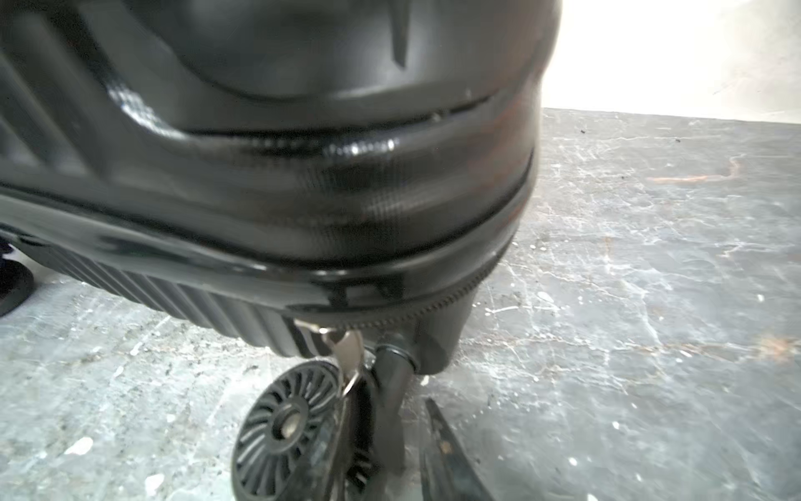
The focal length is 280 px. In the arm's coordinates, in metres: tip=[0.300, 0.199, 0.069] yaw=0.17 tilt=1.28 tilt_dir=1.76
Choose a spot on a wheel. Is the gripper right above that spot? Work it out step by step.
Wheel: at (265, 453)
Going straight down, the gripper lands at: (394, 454)
Gap right in the image ≈ -0.043 m
Gap up in the image ≈ -0.009 m
Image right, in the arm's axes = (cos(yaw), sin(yaw)) = (cos(0.17), sin(0.17)) = (0.986, 0.169)
Image up, in the arm's axes = (-sin(yaw), cos(yaw)) = (-0.169, 0.986)
Move = gap right × image right + gap up × image up = -0.043 × (0.986, 0.169) + (-0.009) × (-0.169, 0.986) = (-0.041, -0.016) m
New position = tip + move = (0.300, 0.199) + (-0.041, -0.016) = (0.259, 0.183) m
Distance to move = √((-0.041)² + (-0.016)²) = 0.044 m
Lined up (within 0.02 m)? 0.044 ≥ 0.02, so no
